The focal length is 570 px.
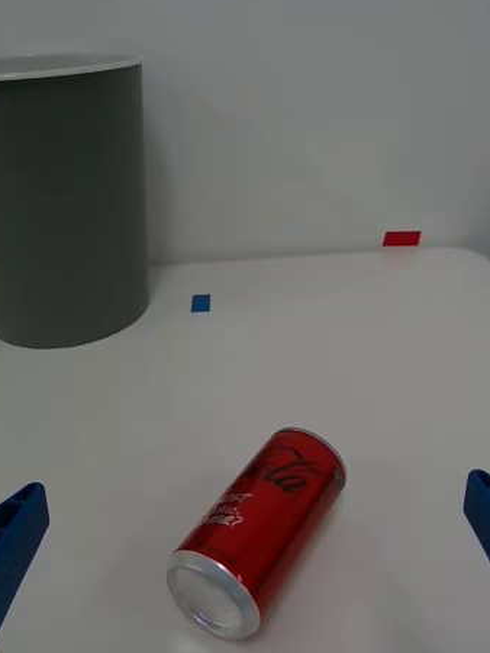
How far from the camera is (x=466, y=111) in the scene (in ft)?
2.005

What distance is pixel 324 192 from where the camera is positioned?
2.127 ft

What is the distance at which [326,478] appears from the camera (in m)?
0.312

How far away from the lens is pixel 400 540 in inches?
12.65

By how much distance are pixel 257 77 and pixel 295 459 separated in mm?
423

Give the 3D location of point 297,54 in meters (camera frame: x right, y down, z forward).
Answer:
(0.053, -0.273, 0.571)

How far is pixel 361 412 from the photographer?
0.423 m

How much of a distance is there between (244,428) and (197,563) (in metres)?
0.160

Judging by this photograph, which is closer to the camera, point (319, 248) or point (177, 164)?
point (177, 164)

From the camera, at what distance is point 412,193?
657 millimetres

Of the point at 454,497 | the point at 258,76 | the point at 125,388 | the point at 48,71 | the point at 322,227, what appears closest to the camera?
the point at 454,497

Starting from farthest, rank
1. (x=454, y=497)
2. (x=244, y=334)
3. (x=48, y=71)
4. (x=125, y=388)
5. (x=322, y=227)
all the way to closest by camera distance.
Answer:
(x=322, y=227)
(x=244, y=334)
(x=125, y=388)
(x=48, y=71)
(x=454, y=497)

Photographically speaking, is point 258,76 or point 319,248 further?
point 319,248

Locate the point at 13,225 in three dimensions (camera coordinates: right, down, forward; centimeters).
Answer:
(-18.1, -7.9, 44.8)

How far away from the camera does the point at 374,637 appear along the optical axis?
10.73 inches

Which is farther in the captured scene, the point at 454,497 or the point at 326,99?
the point at 326,99

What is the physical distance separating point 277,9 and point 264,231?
229 millimetres

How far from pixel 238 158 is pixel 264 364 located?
25.7 cm

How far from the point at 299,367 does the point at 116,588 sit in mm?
235

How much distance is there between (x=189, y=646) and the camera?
0.273 meters

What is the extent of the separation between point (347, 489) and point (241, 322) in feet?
0.749

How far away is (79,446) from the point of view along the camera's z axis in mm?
401

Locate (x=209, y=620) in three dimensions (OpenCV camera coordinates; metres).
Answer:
(-0.017, 0.143, 0.275)
